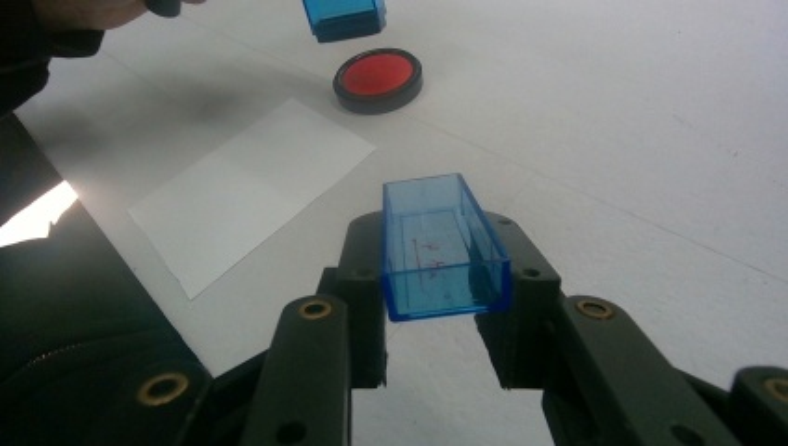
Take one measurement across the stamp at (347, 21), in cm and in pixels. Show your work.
Real size ≈ 5.1 cm
Edge pixels: (309, 21), (385, 21)
Size in the image = 385 - 309 = 76 px
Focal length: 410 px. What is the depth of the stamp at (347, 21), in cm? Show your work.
Distance from the camera = focal length × real size / size in the image = 410 × 5.1 / 76 = 27.5 cm
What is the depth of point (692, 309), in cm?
17.8
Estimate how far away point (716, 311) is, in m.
0.18
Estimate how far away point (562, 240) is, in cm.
21.0
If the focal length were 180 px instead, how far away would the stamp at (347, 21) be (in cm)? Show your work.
Distance from the camera = focal length × real size / size in the image = 180 × 5.1 / 76 = 12.1 cm
